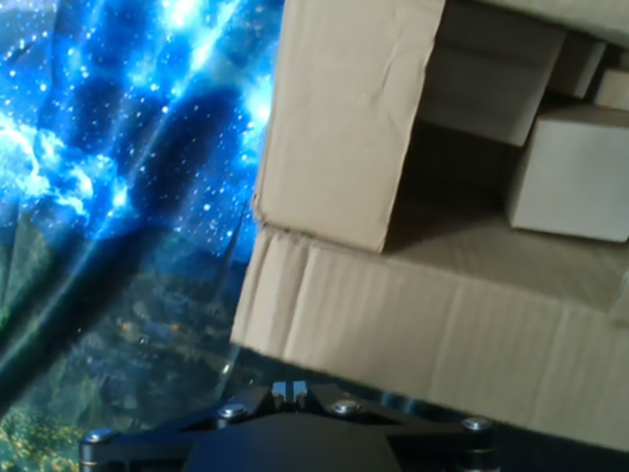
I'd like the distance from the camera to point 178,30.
14.1in

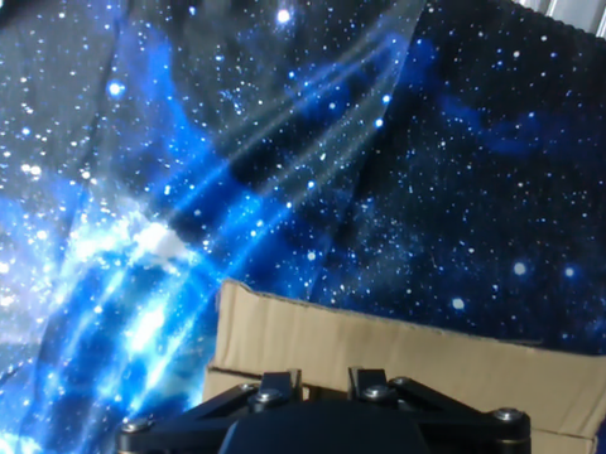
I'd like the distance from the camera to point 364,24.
16.3in

